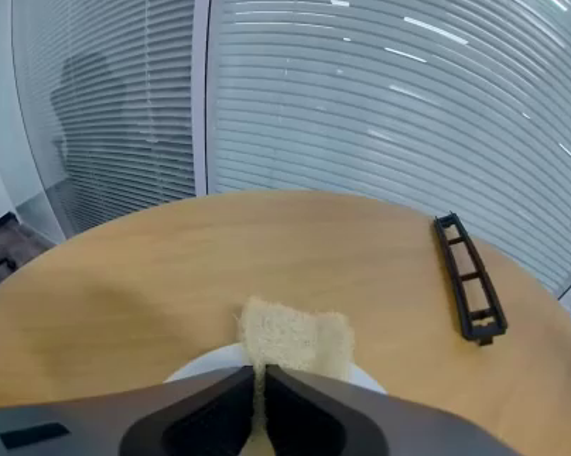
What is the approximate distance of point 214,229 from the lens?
0.229 m

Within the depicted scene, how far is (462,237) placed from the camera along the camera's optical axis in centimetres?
27.1

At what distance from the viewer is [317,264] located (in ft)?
0.677

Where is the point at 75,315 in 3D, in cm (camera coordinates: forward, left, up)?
(11.0, 16.0, -6.1)

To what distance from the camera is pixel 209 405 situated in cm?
5.5

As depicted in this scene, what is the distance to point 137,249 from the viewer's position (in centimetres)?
18.3

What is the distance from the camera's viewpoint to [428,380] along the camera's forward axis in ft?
0.389

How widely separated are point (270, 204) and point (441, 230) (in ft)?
0.911

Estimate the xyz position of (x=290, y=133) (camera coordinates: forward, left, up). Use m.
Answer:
(0.435, -0.012, 0.196)

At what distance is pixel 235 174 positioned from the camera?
20.29 inches

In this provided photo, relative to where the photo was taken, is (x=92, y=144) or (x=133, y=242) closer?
(x=133, y=242)

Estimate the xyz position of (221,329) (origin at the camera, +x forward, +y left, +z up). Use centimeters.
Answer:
(13.1, 4.4, -6.9)

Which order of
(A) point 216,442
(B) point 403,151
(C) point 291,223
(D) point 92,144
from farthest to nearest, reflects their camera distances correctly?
(D) point 92,144
(B) point 403,151
(C) point 291,223
(A) point 216,442

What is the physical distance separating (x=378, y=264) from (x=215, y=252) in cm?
17.2

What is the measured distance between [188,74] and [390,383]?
61.2 cm

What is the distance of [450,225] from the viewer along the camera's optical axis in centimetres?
32.8

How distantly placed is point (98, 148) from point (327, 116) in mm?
744

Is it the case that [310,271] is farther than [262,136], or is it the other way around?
[262,136]

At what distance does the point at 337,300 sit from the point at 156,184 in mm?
641

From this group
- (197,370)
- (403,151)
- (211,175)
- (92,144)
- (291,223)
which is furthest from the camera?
(92,144)

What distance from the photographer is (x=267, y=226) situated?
0.249 meters

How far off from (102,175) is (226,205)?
0.719 m

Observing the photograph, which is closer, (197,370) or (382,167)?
(197,370)
